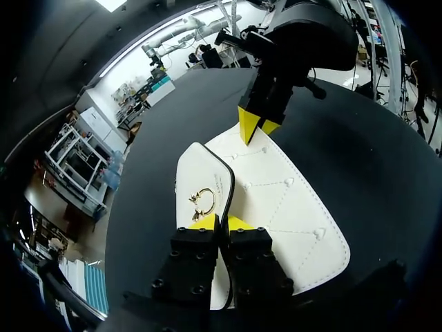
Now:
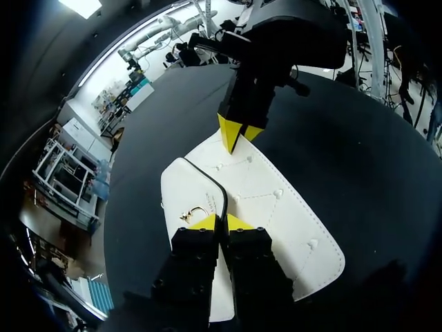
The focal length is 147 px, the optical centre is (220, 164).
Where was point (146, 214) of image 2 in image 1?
[155, 203]
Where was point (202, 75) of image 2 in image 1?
[224, 76]
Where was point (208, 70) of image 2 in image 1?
[231, 72]
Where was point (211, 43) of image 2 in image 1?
[236, 41]
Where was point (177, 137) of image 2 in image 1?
[195, 132]
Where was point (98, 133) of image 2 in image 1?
[115, 124]
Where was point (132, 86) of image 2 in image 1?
[154, 82]
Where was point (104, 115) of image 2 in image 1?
[123, 107]
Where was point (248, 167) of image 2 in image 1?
[262, 157]
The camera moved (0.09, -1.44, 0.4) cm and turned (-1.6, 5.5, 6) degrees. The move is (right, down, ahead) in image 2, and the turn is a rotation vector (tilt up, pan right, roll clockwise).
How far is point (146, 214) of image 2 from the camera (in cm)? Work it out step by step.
Match in image 1: (155, 203)
Lens distortion: too large to triangulate
Depth by eye ~ 24.7 cm
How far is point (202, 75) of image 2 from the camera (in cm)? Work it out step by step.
Match in image 1: (224, 76)
Lens distortion: too large to triangulate
Depth by eye ~ 61.2 cm
